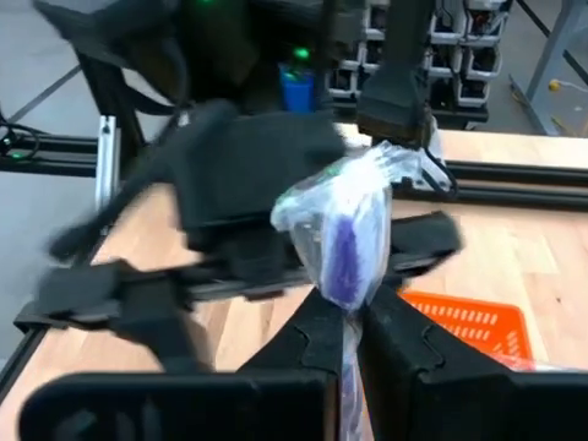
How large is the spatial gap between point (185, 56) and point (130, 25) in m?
0.024

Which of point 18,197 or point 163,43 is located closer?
point 163,43

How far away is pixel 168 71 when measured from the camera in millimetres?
159

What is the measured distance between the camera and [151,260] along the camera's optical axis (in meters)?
0.485

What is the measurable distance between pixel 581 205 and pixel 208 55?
0.549m

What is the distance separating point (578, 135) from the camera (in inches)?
81.88

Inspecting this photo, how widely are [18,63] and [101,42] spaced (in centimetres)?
357.3

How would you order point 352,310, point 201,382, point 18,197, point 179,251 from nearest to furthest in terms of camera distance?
point 201,382 → point 352,310 → point 179,251 → point 18,197

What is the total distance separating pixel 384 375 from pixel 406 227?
10.8 centimetres

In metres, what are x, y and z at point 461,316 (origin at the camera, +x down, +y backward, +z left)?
(0.093, -0.376, -0.162)

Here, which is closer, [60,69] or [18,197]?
[18,197]

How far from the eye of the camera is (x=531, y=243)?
1.589 feet

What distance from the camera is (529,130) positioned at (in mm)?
2134

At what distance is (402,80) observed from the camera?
0.429 m

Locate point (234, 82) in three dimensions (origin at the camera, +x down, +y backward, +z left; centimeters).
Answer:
(-6.2, -17.9, 2.7)

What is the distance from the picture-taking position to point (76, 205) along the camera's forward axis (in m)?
1.814

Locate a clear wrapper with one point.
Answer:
[339,239]

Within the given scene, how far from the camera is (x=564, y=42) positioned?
2085 mm
